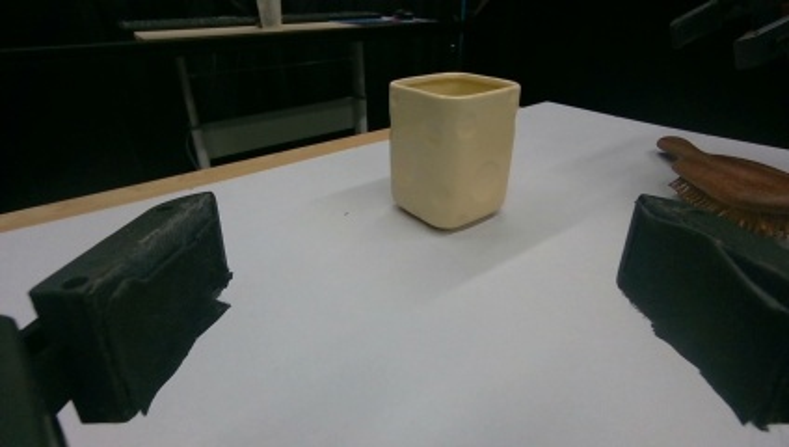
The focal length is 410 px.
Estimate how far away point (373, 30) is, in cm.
121.3
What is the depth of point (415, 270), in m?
0.288
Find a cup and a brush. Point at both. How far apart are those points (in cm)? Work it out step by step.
Cup: at (453, 108), depth: about 27.7 cm
Brush: at (732, 187), depth: about 32.3 cm
Difference in the image plane: about 23.7 cm
Depth difference = 32.3 - 27.7 = 4.6 cm
Distance = sqrt(difference in the image plane^2 + depth difference^2) = sqrt(23.7^2 + 4.6^2) = 24.1 cm
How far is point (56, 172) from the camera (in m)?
1.470
